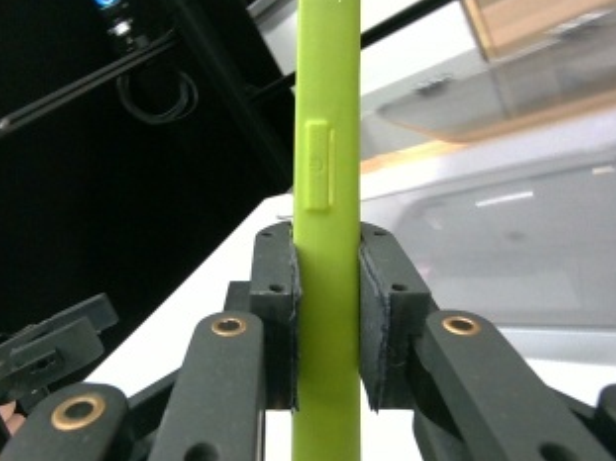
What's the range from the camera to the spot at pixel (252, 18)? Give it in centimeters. 139 cm
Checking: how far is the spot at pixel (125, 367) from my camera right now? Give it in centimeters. 45 cm
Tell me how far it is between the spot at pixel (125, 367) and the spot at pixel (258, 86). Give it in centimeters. 126 cm
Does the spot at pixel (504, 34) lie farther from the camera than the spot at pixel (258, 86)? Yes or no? No
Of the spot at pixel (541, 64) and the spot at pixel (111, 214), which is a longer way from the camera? The spot at pixel (111, 214)
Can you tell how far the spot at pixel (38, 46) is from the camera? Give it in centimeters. 118 cm
